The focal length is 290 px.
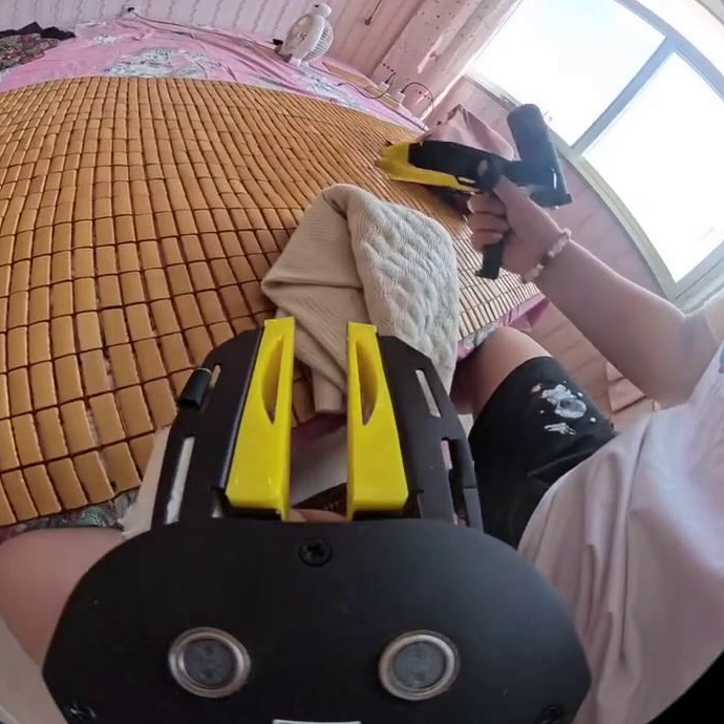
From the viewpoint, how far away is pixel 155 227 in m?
0.247

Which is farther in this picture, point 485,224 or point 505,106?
point 505,106

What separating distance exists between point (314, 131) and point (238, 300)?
52.1 cm

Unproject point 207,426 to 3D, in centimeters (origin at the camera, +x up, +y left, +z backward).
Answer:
(-1.9, 4.1, -7.3)

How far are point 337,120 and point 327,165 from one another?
0.318 metres

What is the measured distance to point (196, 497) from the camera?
0.059 metres

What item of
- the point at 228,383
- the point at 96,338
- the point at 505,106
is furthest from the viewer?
the point at 505,106

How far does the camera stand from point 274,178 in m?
0.383

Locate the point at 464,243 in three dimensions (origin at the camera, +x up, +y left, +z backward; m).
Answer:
(0.257, -0.236, -0.612)

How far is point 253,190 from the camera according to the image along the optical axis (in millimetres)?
348

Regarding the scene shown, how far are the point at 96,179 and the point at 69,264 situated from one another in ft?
0.472

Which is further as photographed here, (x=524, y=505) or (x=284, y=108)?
(x=284, y=108)

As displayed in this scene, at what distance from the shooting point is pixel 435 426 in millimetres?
84

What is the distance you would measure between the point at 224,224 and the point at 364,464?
1.093 feet

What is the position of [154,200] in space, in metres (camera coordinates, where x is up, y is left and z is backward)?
(0.183, 0.240, -0.255)

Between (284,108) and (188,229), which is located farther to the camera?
(284,108)

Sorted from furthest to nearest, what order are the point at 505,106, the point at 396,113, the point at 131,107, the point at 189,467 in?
the point at 505,106, the point at 396,113, the point at 131,107, the point at 189,467

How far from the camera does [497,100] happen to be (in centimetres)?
117.7

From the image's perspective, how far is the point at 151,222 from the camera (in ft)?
0.800

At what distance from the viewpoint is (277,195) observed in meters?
0.368

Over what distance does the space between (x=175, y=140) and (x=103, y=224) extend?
8.75 inches

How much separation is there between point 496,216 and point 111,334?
0.391 meters

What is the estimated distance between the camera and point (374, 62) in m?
1.370
